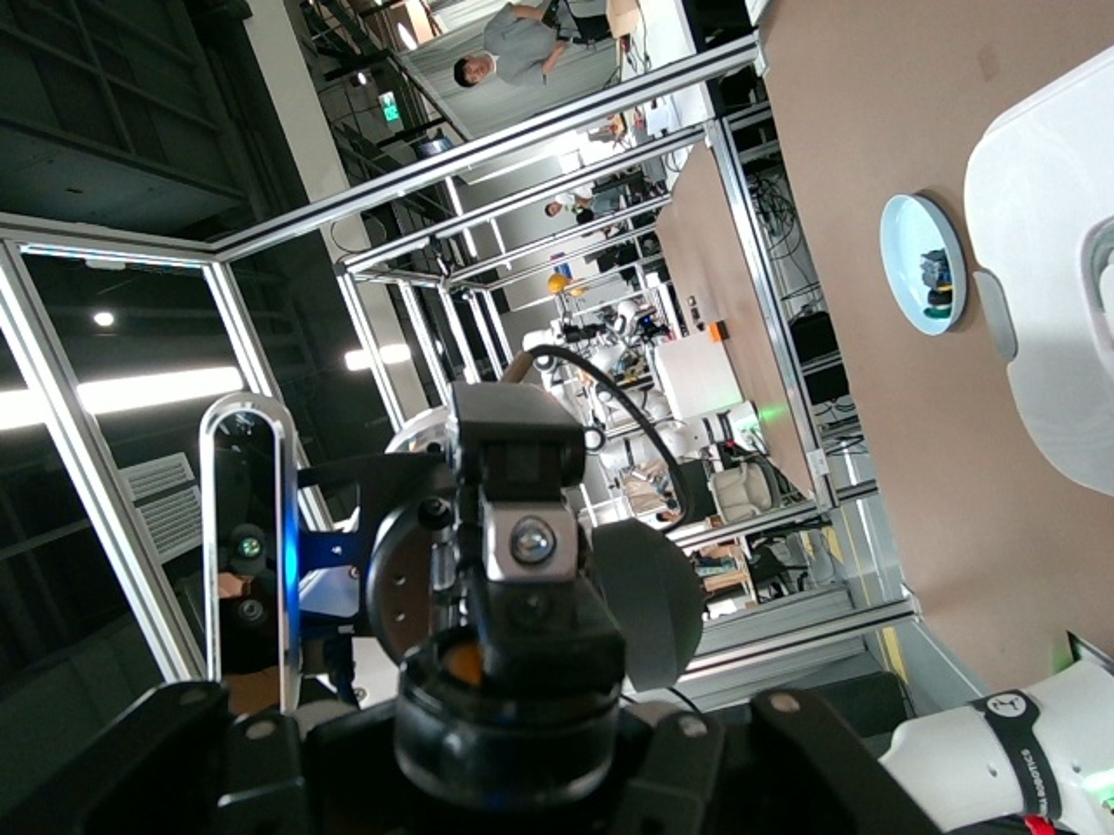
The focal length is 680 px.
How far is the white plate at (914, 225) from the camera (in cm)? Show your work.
True size ≈ 17.5 cm
Edges: (907, 195), (941, 333)
Size in the image = √((941 − 907)² + (333 − 195)²) = 142 px
Distance from the camera = focal length × true size ÷ size in the image = 680 × 17.5 ÷ 142 = 83.8 cm
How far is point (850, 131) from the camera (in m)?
0.962
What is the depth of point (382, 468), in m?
0.285
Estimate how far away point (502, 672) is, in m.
0.097
